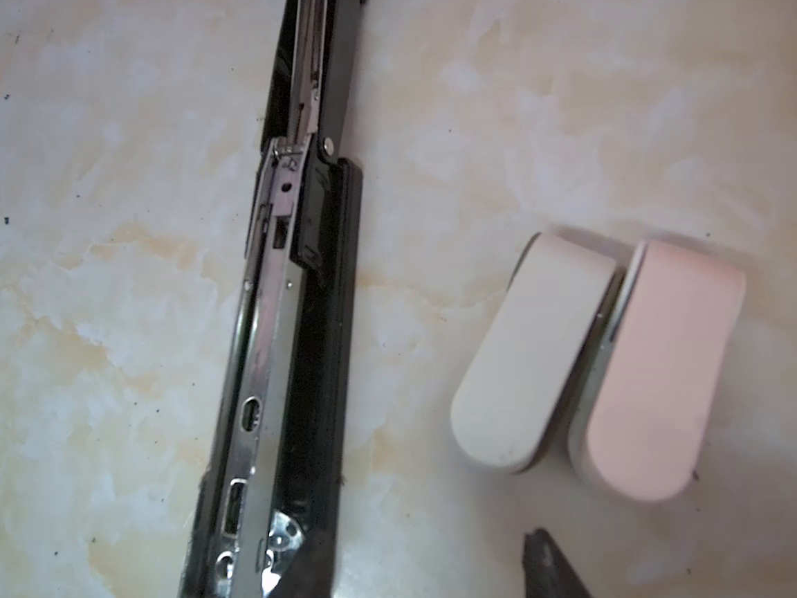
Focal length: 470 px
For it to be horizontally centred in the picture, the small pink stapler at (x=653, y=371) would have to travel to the left.
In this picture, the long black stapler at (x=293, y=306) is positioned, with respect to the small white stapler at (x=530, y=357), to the left.
